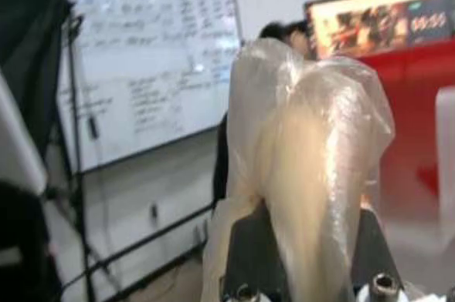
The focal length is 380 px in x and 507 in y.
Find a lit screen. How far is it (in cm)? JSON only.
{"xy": [379, 27], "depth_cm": 151.3}
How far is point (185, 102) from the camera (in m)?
2.70
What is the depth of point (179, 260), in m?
2.95
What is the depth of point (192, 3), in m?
2.71
